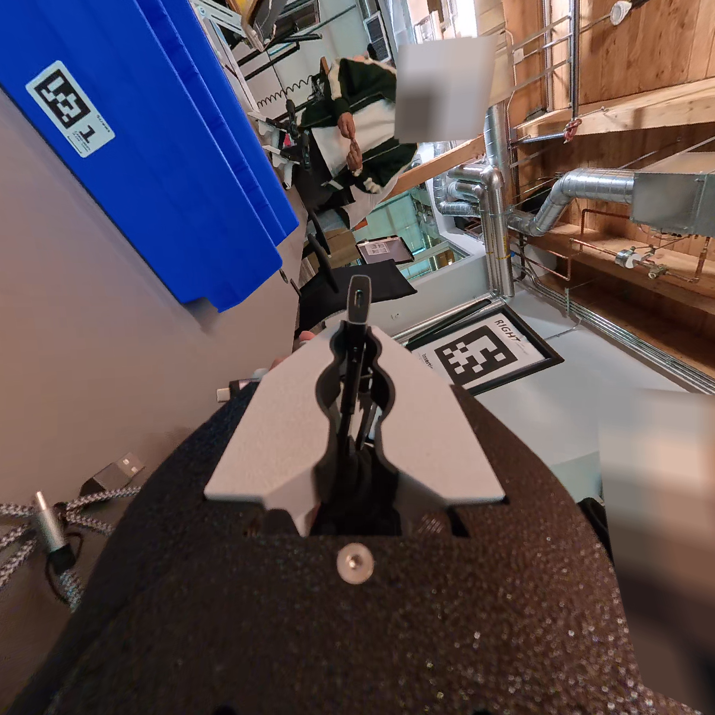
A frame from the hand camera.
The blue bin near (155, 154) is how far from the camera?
About 20.2cm.
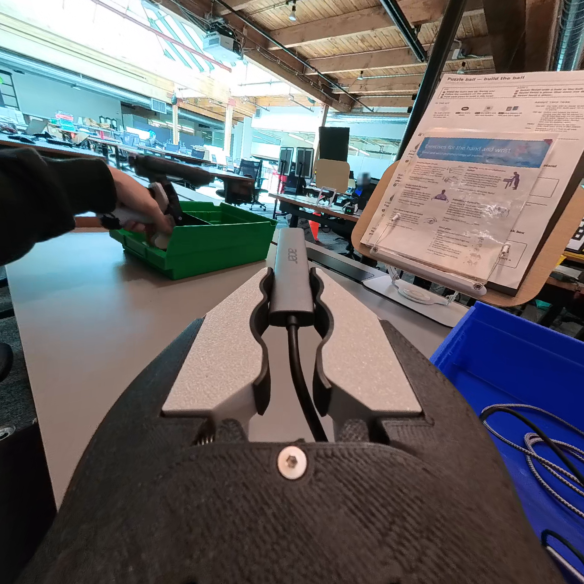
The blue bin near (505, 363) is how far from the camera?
About 33.5cm.
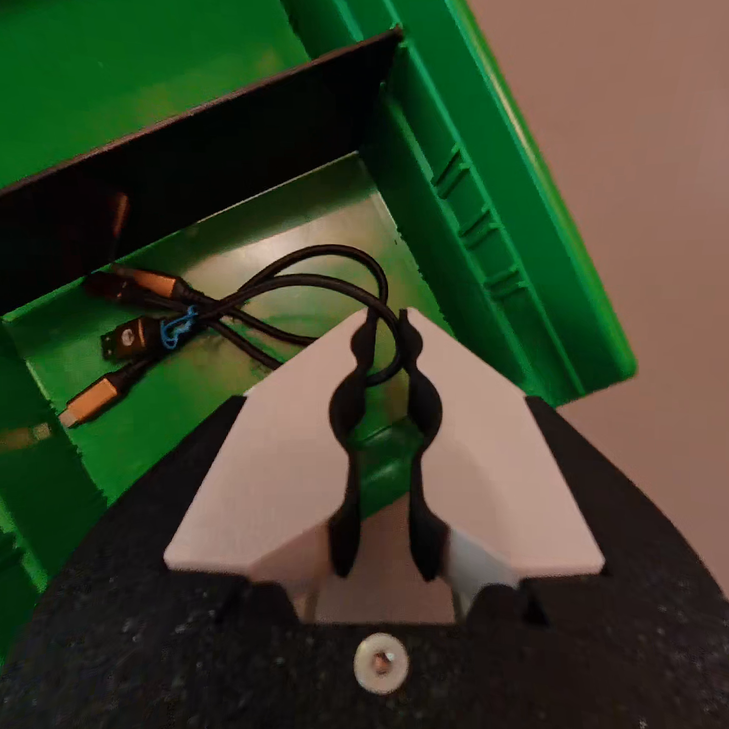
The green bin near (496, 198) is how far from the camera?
About 14.9cm.
